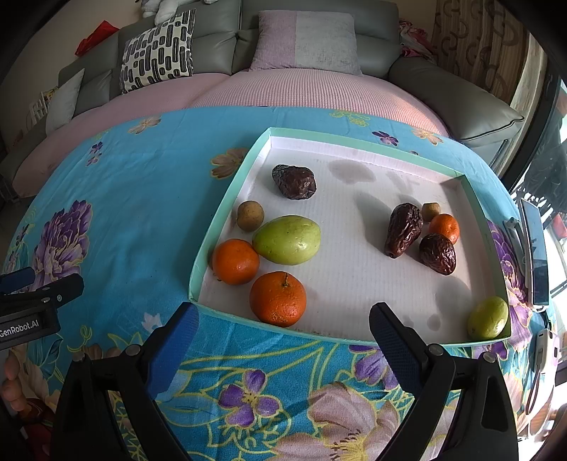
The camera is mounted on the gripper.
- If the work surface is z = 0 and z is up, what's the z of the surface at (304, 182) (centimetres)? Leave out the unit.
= 2.9
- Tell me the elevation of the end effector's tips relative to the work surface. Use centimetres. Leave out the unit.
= 3.2
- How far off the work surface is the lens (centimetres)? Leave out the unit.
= 16.0
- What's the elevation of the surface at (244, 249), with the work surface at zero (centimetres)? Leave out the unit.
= 2.8
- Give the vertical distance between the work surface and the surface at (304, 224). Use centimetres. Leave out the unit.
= 3.3
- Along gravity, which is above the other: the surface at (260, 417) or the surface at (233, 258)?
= surface at (233, 258)
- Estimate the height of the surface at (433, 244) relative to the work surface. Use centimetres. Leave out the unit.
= 2.4
